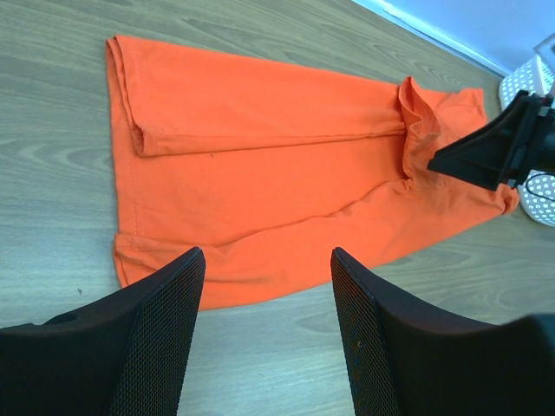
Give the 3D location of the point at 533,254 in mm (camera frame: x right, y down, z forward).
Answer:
(468, 76, 619)

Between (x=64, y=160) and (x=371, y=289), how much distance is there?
26.7cm

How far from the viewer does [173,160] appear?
1.014ft

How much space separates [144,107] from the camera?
30.2 cm

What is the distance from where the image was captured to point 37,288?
239 mm

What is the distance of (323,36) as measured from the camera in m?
0.452

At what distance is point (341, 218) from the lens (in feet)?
1.250

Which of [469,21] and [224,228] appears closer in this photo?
[224,228]

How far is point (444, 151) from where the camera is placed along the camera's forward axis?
16.17 inches

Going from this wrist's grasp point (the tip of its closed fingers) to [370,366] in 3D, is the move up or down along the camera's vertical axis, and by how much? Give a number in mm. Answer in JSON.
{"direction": "down", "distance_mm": 22}

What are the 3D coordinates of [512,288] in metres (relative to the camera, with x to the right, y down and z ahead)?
(0.384, 0.125, 0.555)

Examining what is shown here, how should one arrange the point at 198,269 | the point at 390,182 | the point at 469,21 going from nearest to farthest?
the point at 198,269 < the point at 390,182 < the point at 469,21

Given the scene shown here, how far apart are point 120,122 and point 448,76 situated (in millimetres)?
561

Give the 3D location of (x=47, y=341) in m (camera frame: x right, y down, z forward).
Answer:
(-0.034, 0.019, 0.049)

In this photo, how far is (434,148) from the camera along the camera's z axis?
462 millimetres

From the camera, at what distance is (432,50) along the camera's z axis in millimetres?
591

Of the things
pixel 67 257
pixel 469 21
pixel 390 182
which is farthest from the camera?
pixel 469 21

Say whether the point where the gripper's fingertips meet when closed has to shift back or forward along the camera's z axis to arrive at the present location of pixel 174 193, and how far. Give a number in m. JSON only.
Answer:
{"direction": "forward", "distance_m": 0.153}

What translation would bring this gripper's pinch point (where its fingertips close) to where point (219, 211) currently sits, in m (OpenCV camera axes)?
(-0.051, -0.018, 0.172)

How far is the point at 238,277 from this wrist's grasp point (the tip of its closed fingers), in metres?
0.160

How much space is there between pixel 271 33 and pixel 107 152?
247 millimetres

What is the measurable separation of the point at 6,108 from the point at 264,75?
0.240 meters

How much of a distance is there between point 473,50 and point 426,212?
424 mm

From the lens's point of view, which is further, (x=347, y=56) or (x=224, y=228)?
(x=347, y=56)

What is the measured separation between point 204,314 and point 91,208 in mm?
127

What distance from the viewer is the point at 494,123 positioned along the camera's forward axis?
0.383 m

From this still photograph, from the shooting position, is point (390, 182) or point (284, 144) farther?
point (390, 182)
